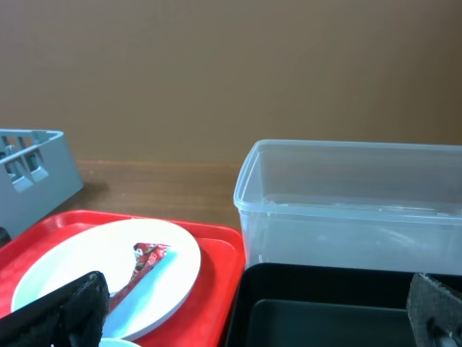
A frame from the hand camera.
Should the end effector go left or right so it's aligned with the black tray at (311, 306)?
Right
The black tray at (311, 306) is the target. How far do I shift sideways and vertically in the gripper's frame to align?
Right by 5.2 cm / down by 17.8 cm
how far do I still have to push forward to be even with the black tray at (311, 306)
Around 15.5 cm
